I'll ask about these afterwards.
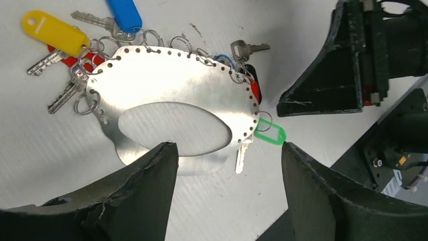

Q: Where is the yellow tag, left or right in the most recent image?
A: Left
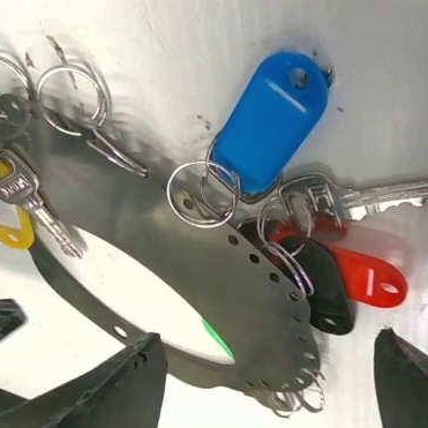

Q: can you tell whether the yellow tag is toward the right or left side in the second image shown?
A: Left
